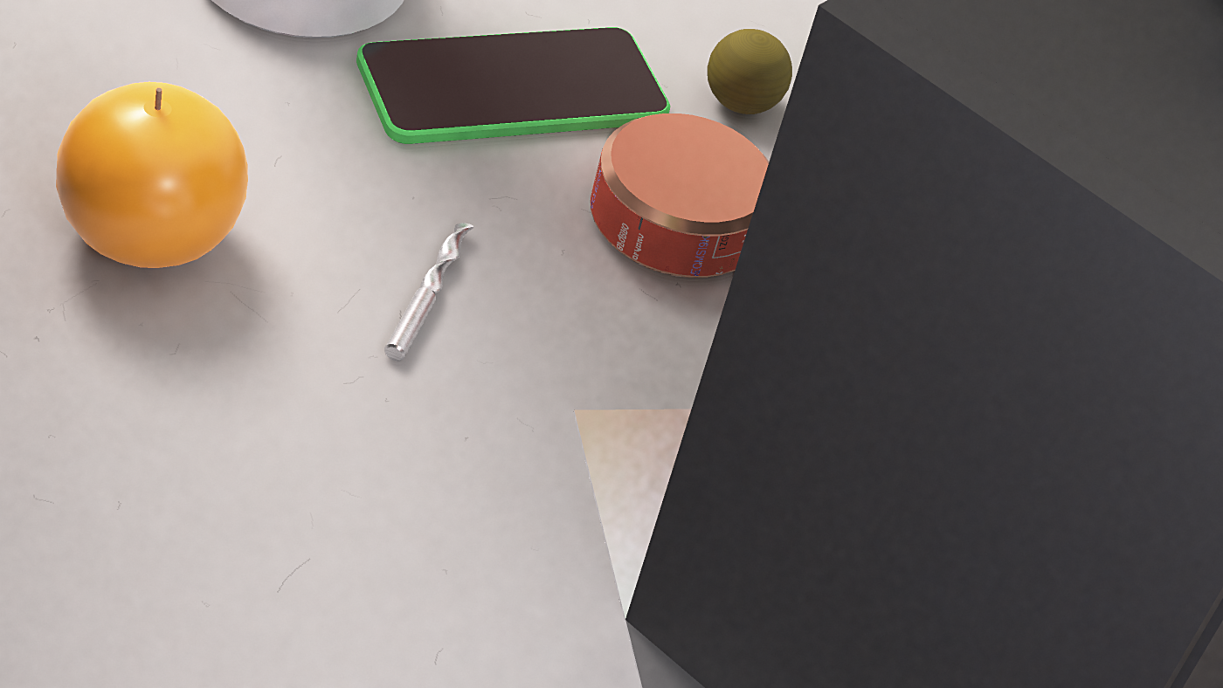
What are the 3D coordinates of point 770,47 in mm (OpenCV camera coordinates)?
(79, -147, 1165)

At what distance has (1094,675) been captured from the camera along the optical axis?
30.48 inches

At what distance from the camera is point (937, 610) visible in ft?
2.665

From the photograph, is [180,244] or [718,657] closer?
[718,657]

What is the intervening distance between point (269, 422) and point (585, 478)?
13.4 cm

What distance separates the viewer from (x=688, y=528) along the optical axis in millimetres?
887

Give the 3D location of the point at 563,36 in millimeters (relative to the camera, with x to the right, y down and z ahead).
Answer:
(-24, -156, 1195)

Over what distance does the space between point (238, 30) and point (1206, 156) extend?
585 millimetres

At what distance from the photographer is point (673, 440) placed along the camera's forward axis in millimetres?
1016

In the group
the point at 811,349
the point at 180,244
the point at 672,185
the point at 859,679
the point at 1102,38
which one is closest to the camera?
the point at 1102,38

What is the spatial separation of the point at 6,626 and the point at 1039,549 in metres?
0.386

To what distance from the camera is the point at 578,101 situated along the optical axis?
3.804 ft

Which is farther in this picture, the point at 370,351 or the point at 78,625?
the point at 370,351

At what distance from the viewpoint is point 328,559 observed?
935 millimetres

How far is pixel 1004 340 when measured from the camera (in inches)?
29.02

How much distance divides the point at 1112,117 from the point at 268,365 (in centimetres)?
42.1

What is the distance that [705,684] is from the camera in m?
0.922
